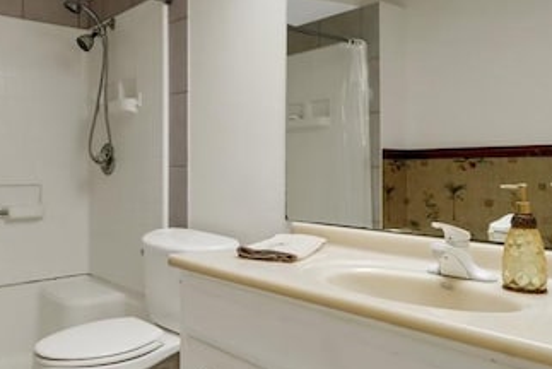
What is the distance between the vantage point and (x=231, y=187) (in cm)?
188

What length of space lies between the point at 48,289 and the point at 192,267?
150 centimetres

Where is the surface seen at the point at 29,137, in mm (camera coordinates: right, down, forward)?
(-1272, -245, 2410)

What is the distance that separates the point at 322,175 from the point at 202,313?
2.09 feet

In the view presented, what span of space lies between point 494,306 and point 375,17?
2.84 feet

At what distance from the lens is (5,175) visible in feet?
7.62

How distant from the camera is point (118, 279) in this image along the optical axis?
7.93 ft

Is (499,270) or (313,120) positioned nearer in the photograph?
(499,270)

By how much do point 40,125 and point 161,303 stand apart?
1287 millimetres

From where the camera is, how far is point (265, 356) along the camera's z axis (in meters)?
1.11

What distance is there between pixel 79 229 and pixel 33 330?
58 centimetres

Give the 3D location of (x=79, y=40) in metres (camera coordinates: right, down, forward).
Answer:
(-1.03, -0.76, 2.50)

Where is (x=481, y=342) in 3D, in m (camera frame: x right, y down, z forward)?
(0.28, 0.22, 0.77)

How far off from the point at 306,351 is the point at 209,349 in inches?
12.7

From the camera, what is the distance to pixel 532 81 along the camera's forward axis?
1277 millimetres

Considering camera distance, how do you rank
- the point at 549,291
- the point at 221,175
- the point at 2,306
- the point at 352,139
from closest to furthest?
the point at 549,291 → the point at 352,139 → the point at 221,175 → the point at 2,306

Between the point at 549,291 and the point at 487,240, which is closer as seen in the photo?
the point at 549,291

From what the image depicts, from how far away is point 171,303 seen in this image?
1760mm

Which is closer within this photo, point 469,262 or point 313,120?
point 469,262

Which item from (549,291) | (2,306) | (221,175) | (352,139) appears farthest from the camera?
(2,306)

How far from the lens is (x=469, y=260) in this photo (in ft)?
3.92

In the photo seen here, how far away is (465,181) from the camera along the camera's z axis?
139 centimetres

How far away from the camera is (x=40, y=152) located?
2449 mm
